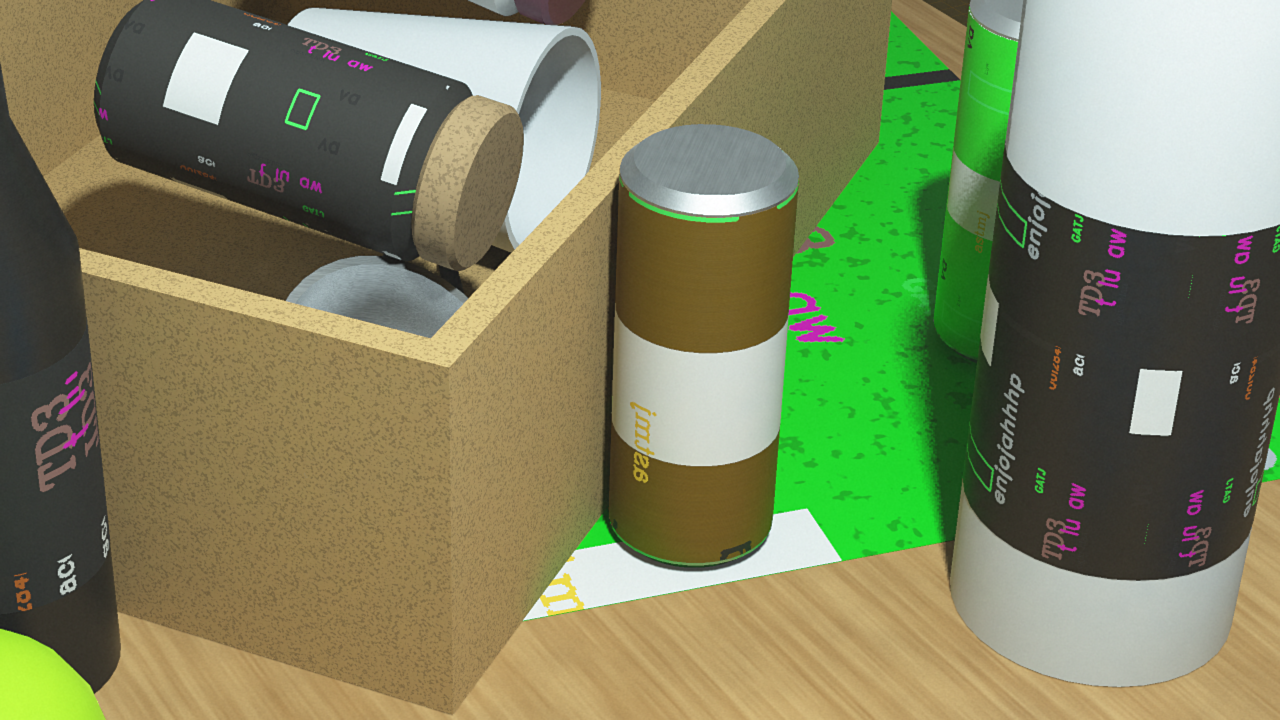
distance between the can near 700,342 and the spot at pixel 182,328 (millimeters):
152
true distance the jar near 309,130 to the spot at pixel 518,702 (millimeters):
195
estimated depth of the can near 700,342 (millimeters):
724
